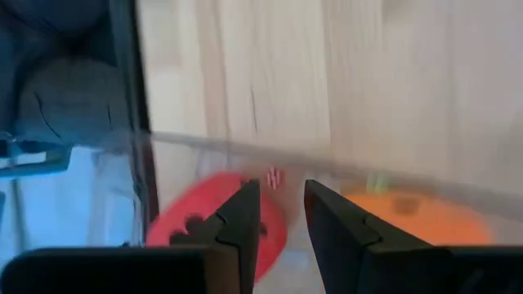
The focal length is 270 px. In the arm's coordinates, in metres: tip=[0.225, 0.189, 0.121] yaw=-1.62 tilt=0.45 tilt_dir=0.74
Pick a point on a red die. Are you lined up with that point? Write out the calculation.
Red die: pixel (274, 177)
Spot straight below the gripper: (320, 159)
Offset right in the picture ≈ -0.041 m
Offset up in the picture ≈ -0.018 m
Picture right, in the arm's axes = (cos(yaw), sin(yaw)) = (cos(-1.62), sin(-1.62)) = (-0.049, -0.999)
Picture up, in the arm's axes = (-sin(yaw), cos(yaw)) = (0.999, -0.049)
Move = offset right * picture right + offset up * picture up = -0.041 * (-0.049, -0.999) + (-0.018) * (0.999, -0.049) = (-0.016, 0.042) m
Target = tip + move = (0.225, 0.189) + (-0.016, 0.042) = (0.209, 0.231) m
Distance to move = sqrt((-0.016)^2 + 0.042^2) = 0.045 m
Lined up (within 0.02 m)? 0.045 >= 0.02, so no
